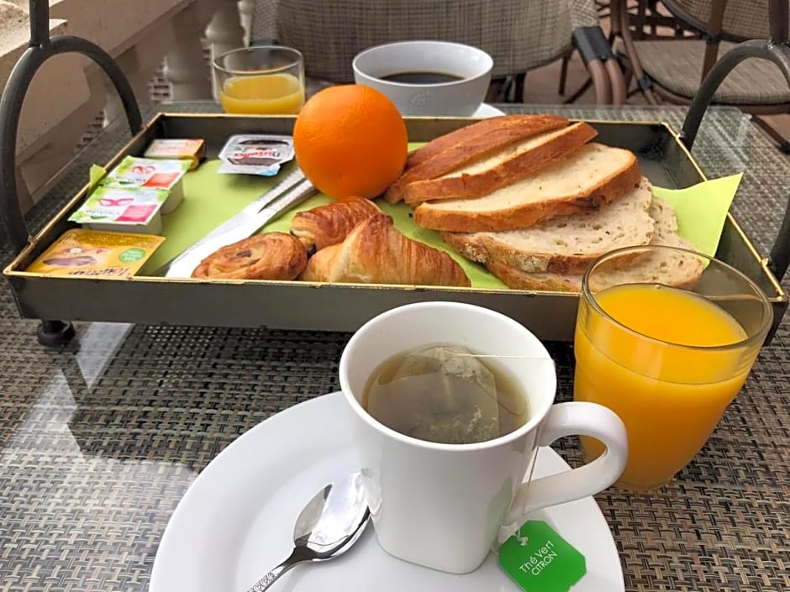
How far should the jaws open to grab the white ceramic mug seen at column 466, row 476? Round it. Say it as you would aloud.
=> Four inches.
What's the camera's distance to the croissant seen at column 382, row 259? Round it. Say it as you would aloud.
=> Twenty inches.
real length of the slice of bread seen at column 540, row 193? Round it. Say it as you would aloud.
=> Five inches.
